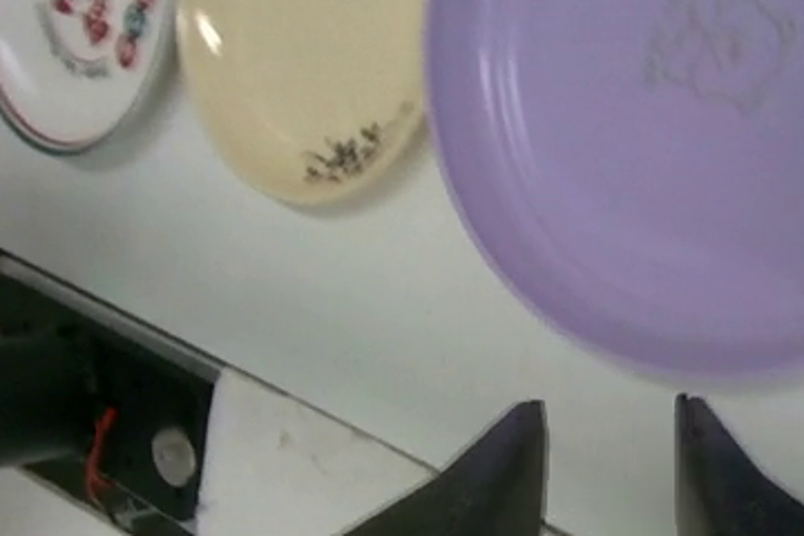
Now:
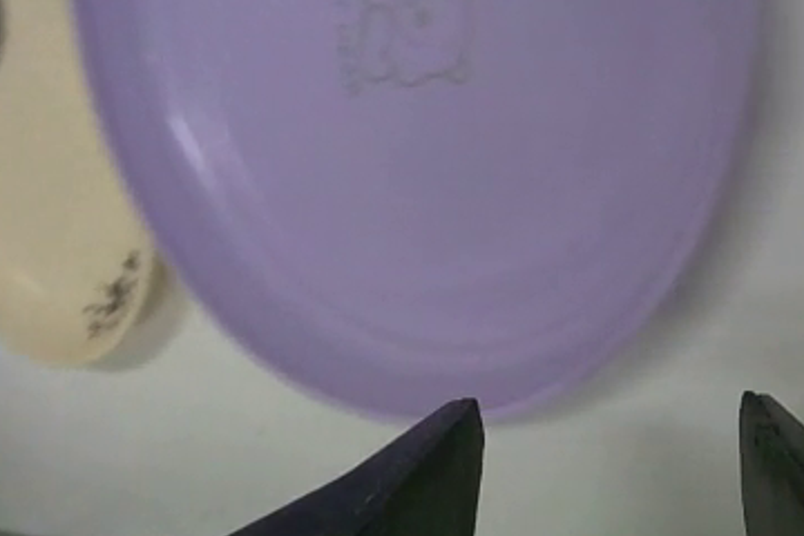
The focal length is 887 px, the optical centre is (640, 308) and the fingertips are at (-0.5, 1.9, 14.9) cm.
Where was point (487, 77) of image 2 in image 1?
[771, 118]
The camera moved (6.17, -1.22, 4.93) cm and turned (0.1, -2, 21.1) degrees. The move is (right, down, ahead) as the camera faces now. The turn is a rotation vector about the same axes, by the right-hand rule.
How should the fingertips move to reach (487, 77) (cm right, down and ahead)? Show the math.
Match in image 1: (771, 118)
Lens distortion: small
With the camera's turn undone = (771, 118) rotated by (-0.1, 2, -21.1) degrees = (725, 79)
Parallax in x = 725 − 487 = 238 px
Pixels from centre = 725 − 640 = 85 px
Depth = (focal length × move right − pixels from centre × move ahead) ÷ parallax = (887 × 6.17 − 85 × 4.93) ÷ 238 = (5472.79 − 419.05) ÷ 238 = 5053.74 ÷ 238 = 21.2 cm
Right of the camera = (x − centre x) × depth ÷ focal length = (487 − 640) × 21.2 ÷ 887 = -3.7 cm
Down from the camera = (y − centre y) × depth ÷ focal length = (77 − 308) × 21.2 ÷ 887 = -5.5 cm
Offset = (right, down, depth) − fingertips = (-3.7, -5.5, 21.2) − (-0.5, 1.9, 14.9) = (-3.2, -7.4, 6.3) cm
Is that point where the fingertips would close? no
